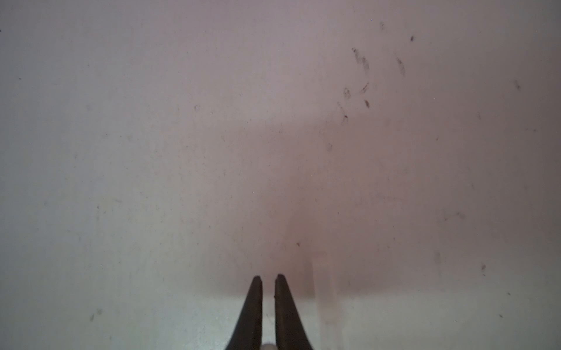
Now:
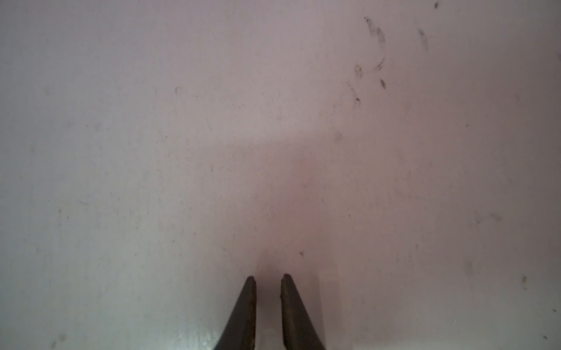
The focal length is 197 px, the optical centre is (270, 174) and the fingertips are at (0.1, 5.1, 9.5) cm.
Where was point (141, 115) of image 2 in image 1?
[166, 128]
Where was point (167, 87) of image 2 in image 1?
[187, 105]
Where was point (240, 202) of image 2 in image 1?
[248, 201]
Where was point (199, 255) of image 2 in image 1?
[213, 245]
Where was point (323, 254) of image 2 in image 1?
[316, 245]
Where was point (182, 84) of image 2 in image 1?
[199, 102]
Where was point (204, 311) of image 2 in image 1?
[217, 291]
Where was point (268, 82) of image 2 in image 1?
[272, 101]
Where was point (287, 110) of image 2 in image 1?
[287, 125]
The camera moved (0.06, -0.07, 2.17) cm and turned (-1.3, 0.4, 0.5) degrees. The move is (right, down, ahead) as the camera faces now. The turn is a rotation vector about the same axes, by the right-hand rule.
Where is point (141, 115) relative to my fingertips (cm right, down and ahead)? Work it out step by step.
In image 1: (166, 128)
Lens distortion: small
With the camera's turn undone = (166, 128) rotated by (1.3, -0.4, -0.5) degrees = (163, 124)
Parallax in x = 163 - 141 = 22 px
Pixels from centre = 163 - 270 = -107 px
Depth = (focal length * move right - pixels from centre * move ahead) / parallax = (197 * 0.06 - (-107) * 2.17) / 22 = (11.82 - (-232.19)) / 22 = 244.01 / 22 = 11.1 cm
Right of the camera ~ -7.3 cm
Down from the camera ~ -3.1 cm
From the fingertips = (right, down, depth) - fingertips = (-7.3, -3.1, 11.1) - (0.1, 5.1, 9.5) = (-7.4, -8.2, 1.6) cm
Would the fingertips close on that exact spot? no
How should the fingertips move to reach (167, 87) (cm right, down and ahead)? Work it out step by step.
In image 1: (187, 105)
Lens distortion: small
With the camera's turn undone = (187, 105) rotated by (1.3, -0.4, -0.5) degrees = (184, 100)
Parallax in x = 184 - 167 = 17 px
Pixels from centre = 184 - 270 = -86 px
Depth = (focal length * move right - pixels from centre * move ahead) / parallax = (197 * 0.06 - (-86) * 2.17) / 17 = (11.82 - (-186.62)) / 17 = 198.44 / 17 = 11.7 cm
Right of the camera ~ -6.1 cm
Down from the camera ~ -4.9 cm
From the fingertips = (right, down, depth) - fingertips = (-6.1, -4.9, 11.7) - (0.1, 5.1, 9.5) = (-6.2, -10.0, 2.2) cm
Would the fingertips close on that exact spot? no
